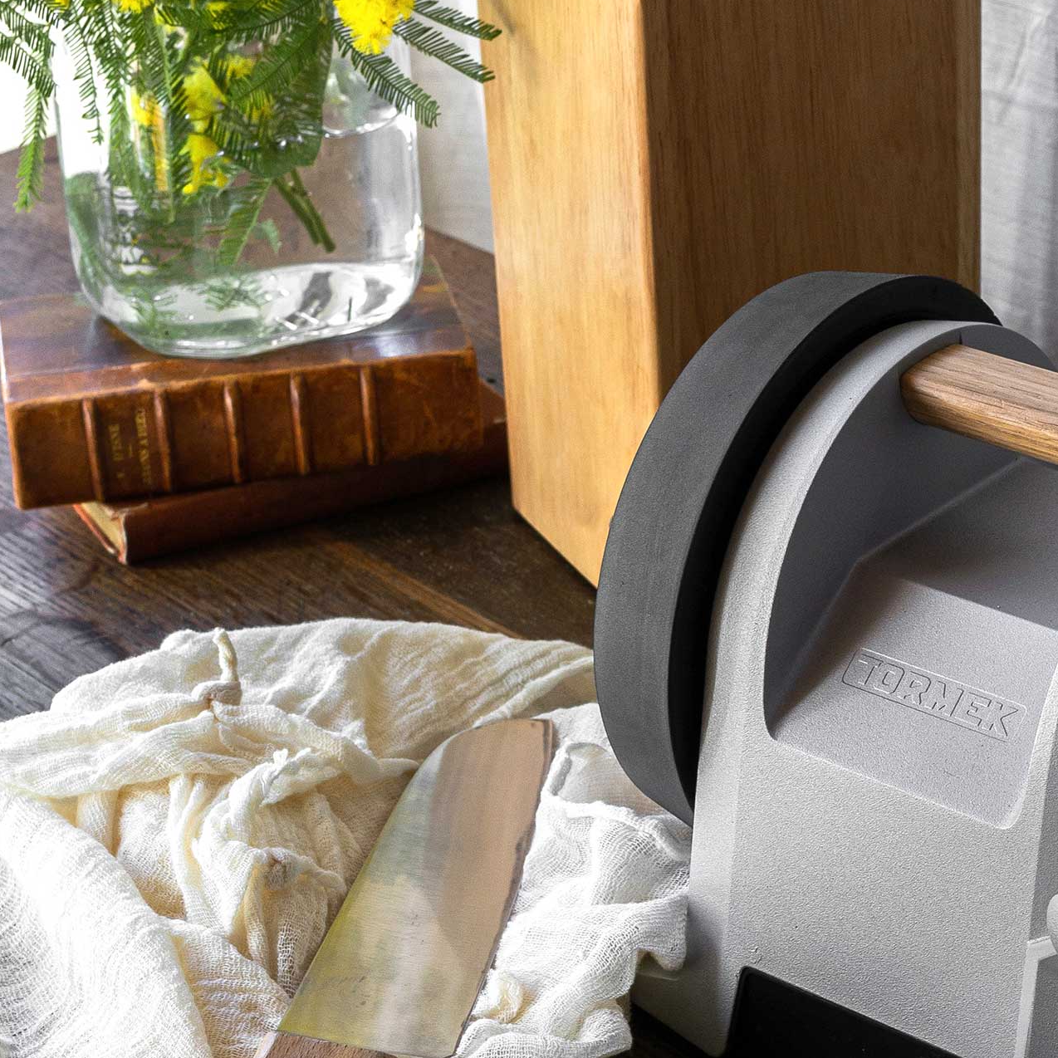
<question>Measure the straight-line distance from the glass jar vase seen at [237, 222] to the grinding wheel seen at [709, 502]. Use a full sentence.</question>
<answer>Measured point to point, the glass jar vase seen at [237, 222] and the grinding wheel seen at [709, 502] are 31.0 cm apart.</answer>
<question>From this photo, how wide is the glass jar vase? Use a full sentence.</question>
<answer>The physical width of the glass jar vase comes out to 12.6 cm.</answer>
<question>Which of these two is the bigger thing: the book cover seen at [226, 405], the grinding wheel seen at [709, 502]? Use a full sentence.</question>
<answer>Out of the book cover seen at [226, 405] and the grinding wheel seen at [709, 502], the one that is bigger in person is the book cover.</answer>
